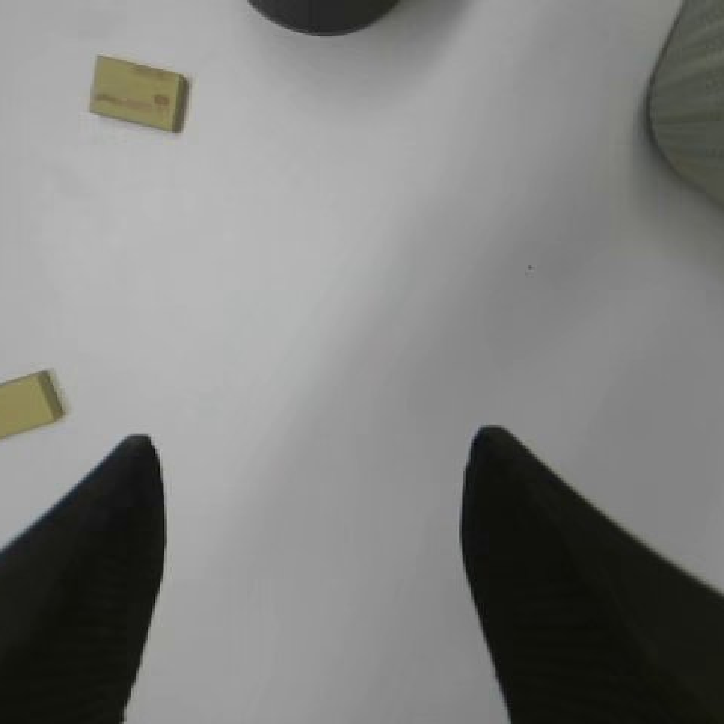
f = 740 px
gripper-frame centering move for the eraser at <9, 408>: left by 12.4 centimetres, down by 8.2 centimetres
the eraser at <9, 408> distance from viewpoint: 30.9 centimetres
